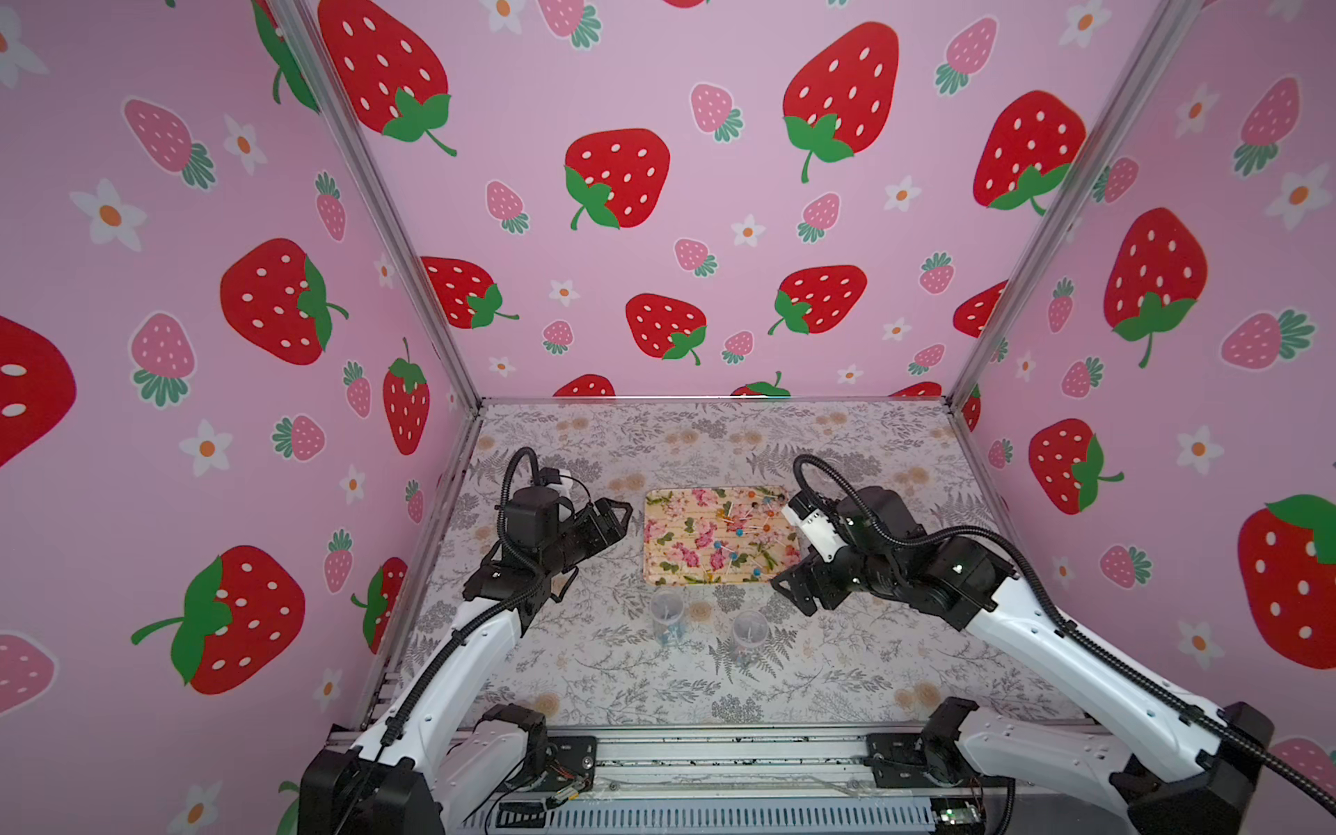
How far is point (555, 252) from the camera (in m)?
0.986
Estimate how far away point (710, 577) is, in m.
0.941
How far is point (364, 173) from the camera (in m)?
0.833
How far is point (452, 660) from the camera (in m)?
0.492
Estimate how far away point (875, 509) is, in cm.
54.2
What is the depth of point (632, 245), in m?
0.964
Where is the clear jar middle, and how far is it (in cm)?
(751, 628), 91.4 cm
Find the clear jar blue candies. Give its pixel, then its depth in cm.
(669, 618), 79.4 cm
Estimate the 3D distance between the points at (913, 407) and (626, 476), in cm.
71.3
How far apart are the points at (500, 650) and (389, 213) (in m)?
0.788
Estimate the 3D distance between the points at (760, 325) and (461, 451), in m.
0.758
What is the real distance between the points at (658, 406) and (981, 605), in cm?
87.0
